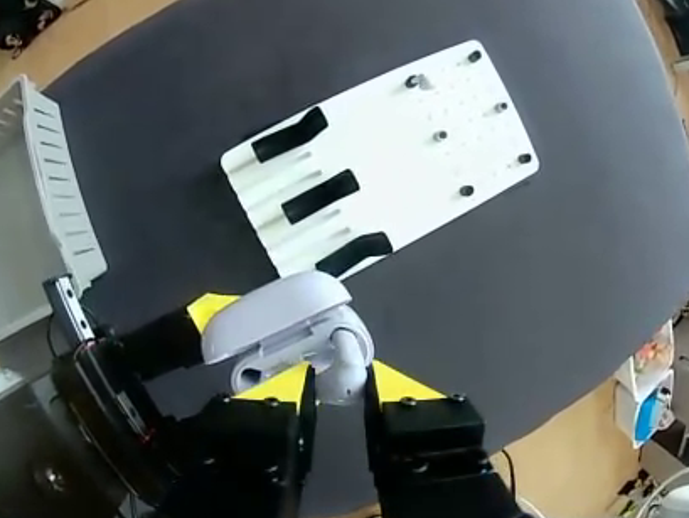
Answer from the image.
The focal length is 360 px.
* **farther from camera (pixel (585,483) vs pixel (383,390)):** pixel (585,483)
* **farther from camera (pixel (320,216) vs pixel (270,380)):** pixel (320,216)
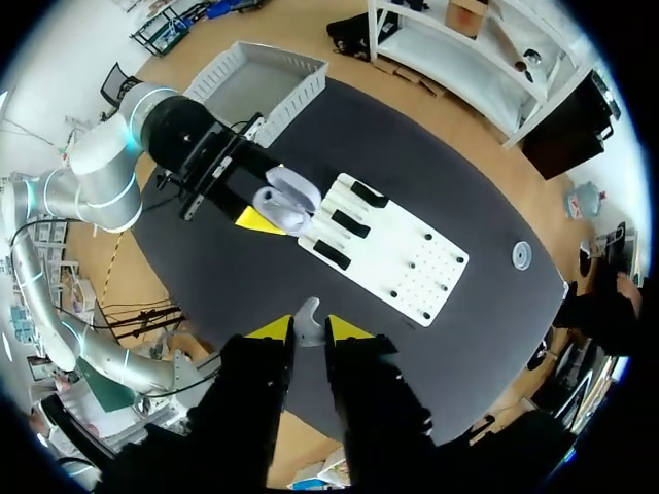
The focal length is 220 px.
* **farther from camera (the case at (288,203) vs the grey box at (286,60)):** grey box
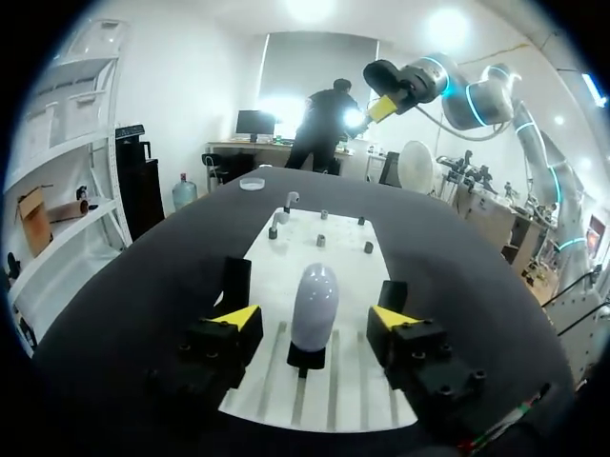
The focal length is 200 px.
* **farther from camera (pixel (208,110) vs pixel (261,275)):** pixel (208,110)
